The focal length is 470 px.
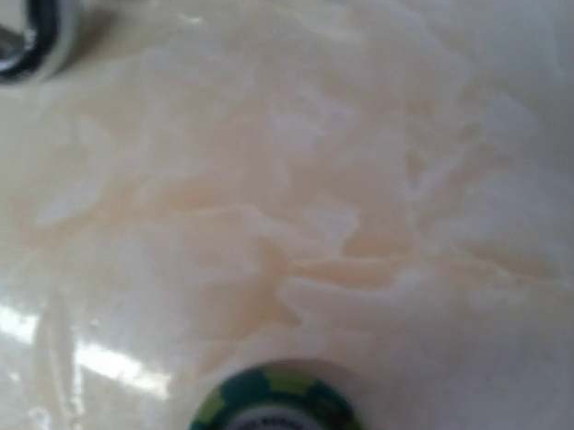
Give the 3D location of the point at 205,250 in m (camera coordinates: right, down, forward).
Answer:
(-0.017, 0.008, 0.098)

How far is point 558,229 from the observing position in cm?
9.8

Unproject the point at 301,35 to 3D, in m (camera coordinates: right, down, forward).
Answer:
(0.003, -0.038, 0.096)

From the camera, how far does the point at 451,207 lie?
0.320 feet

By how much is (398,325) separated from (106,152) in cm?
7.3

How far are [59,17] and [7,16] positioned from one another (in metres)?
0.030

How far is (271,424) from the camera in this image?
0.294ft

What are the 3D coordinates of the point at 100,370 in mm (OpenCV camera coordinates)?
(-42, 35, 99)

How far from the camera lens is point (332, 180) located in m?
0.097

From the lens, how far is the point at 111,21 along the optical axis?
0.096m

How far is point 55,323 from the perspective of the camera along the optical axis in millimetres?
98

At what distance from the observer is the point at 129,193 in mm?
97

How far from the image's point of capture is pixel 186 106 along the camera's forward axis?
0.097m

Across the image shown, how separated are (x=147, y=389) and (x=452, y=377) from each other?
0.068 m

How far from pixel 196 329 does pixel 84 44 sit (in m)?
0.067

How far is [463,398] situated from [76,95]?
0.361ft

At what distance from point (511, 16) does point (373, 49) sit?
34 mm

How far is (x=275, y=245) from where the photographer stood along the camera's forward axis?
9.8 centimetres
